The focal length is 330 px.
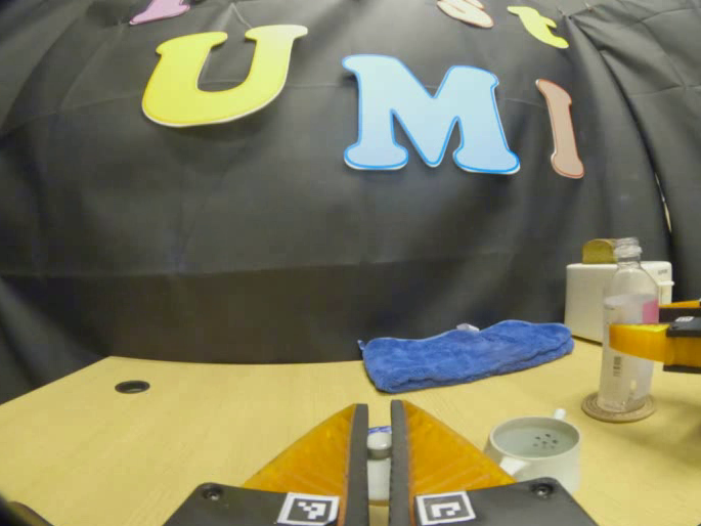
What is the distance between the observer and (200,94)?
509 mm

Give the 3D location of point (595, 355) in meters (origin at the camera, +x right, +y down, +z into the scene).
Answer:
(0.427, 0.187, 0.436)

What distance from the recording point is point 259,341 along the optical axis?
557mm

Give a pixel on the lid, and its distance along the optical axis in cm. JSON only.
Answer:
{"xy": [378, 444], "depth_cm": 9.5}

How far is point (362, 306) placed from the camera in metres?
0.58

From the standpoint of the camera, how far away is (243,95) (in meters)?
0.52

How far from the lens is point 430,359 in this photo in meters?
0.48

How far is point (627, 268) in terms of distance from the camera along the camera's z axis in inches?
9.85

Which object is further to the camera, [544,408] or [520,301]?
[520,301]

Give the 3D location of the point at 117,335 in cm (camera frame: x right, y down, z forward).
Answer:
(-46.8, 16.1, 51.8)

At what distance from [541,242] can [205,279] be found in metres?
0.69

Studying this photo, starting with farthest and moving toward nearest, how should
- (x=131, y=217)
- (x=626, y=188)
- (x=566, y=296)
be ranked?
(x=626, y=188), (x=566, y=296), (x=131, y=217)

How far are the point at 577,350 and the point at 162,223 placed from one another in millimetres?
811

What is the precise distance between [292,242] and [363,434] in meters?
0.48

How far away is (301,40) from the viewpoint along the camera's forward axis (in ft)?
1.84

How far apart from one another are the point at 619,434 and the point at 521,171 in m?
0.62

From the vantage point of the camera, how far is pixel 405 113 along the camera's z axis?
587 millimetres

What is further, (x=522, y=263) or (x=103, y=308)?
(x=522, y=263)
